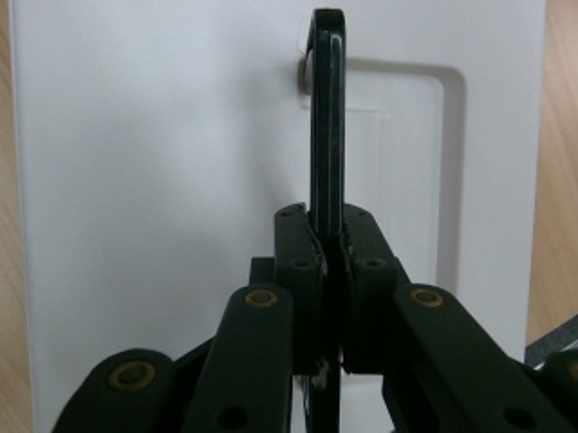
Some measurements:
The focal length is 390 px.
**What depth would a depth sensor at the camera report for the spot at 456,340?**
Approximately 6.2cm

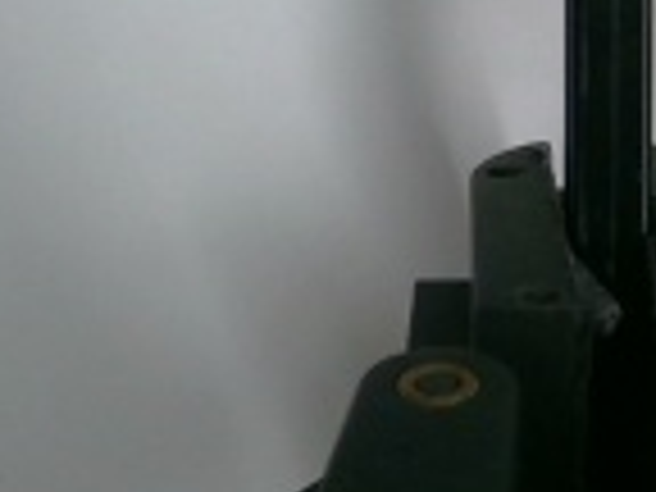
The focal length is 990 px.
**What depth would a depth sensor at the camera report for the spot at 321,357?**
Approximately 22.1cm

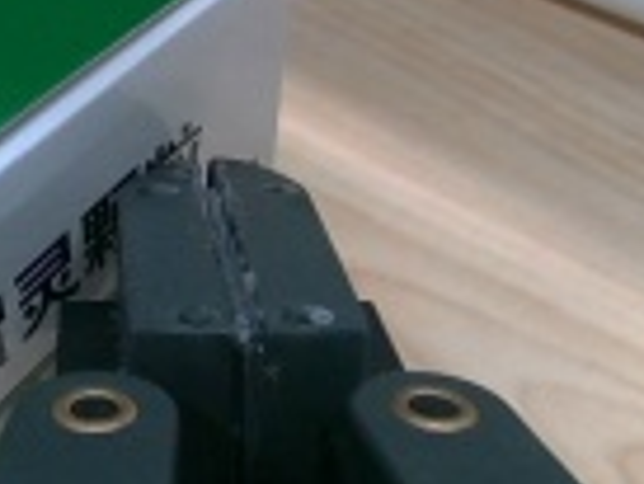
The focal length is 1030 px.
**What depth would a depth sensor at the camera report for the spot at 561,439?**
Approximately 15.1cm

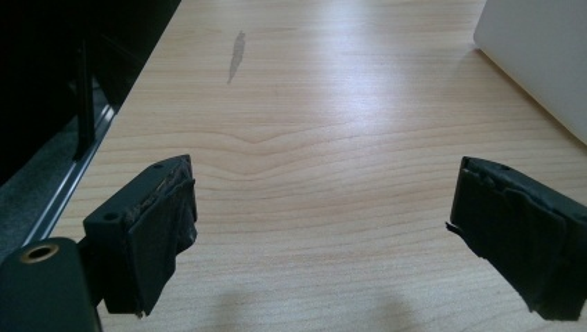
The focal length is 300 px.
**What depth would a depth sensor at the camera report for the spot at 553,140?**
Approximately 17.8cm

